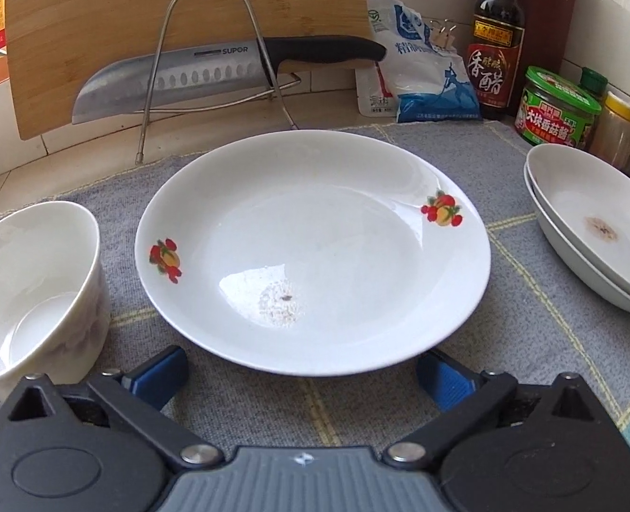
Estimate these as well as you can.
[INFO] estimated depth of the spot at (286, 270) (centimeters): 18.5
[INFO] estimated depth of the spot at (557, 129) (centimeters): 30.5
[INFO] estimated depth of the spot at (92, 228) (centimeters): 13.6
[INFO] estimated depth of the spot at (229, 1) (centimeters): 24.6
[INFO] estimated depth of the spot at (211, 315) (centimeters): 15.3
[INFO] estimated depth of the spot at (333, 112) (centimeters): 35.4
